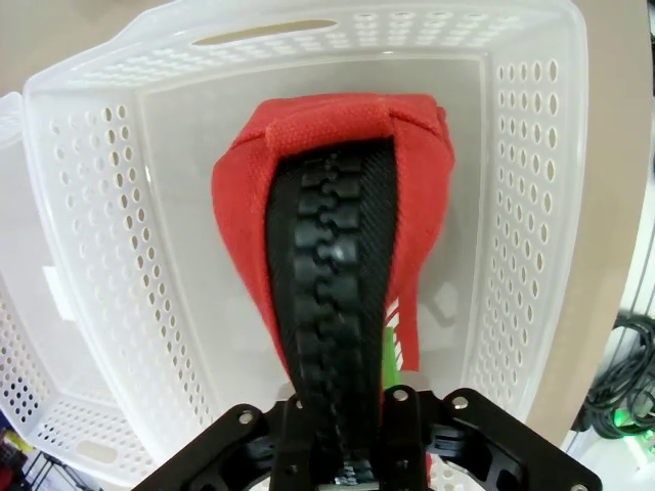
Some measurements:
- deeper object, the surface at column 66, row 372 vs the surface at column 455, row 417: the surface at column 66, row 372
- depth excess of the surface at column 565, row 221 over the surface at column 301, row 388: 37 mm
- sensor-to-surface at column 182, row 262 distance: 219 mm
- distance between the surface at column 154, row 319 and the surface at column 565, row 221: 215 mm
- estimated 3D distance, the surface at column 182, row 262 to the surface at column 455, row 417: 183 mm
